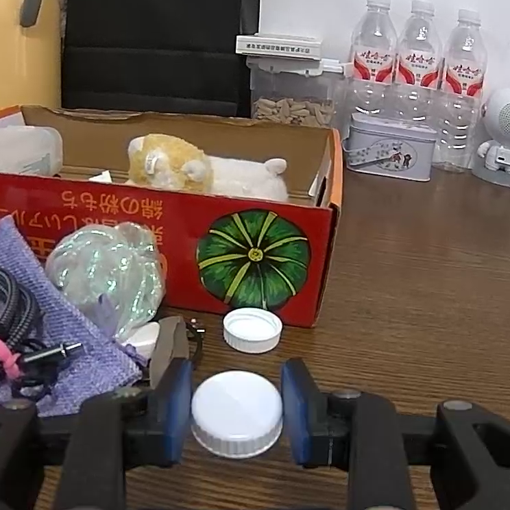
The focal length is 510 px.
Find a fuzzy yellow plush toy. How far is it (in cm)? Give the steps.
Position in the image: (165, 162)
Edge pixels: (129, 157), (212, 167)
Span in the image = √((212 − 129)² + (167 − 157)²) = 84 px
True span ≈ 5.7 cm
Distance = focal length × true span ÷ span in the image = 510 × 5.7 ÷ 84 = 34.6 cm
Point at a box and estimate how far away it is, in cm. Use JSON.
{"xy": [226, 252], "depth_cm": 26.5}
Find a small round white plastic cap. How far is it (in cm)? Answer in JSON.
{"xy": [234, 407], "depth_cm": 12.2}
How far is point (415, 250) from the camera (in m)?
0.392
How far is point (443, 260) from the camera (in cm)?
37.7
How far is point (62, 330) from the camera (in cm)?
22.4
